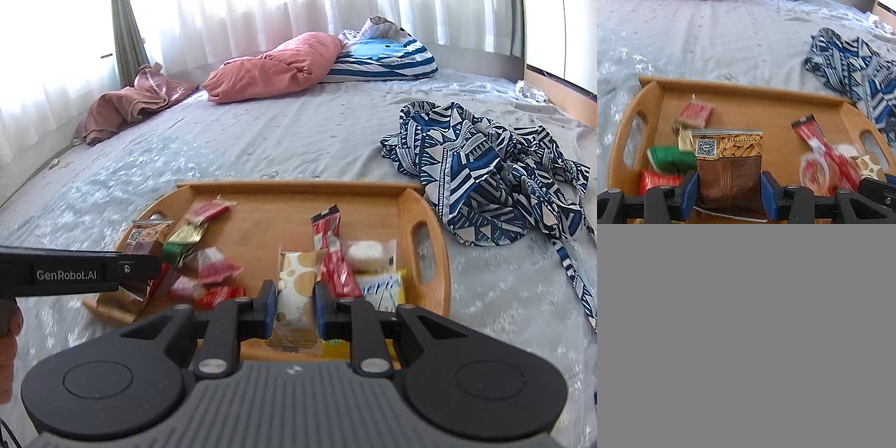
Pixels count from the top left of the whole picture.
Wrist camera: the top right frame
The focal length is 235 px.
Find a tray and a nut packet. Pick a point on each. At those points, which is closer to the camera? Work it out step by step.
Tray: at (851, 122), depth ≈ 35.9 cm
Nut packet: at (729, 170), depth ≈ 15.4 cm
Compare the depths: 15.4 < 35.9
Closer to the camera: nut packet
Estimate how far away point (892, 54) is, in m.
0.729
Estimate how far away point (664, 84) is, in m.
0.344
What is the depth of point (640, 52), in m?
0.438
